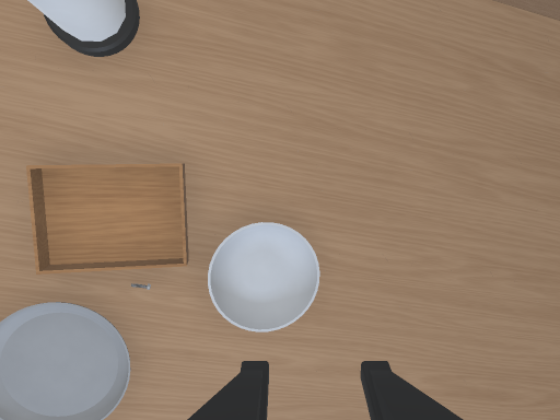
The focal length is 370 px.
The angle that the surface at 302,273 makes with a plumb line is 49 degrees.
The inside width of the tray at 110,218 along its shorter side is 11cm.
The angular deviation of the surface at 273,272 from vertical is 90 degrees.
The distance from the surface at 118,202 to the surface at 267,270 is 19cm.
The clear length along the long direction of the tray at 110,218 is 15cm.
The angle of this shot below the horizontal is 79 degrees.
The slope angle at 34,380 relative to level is 0 degrees.
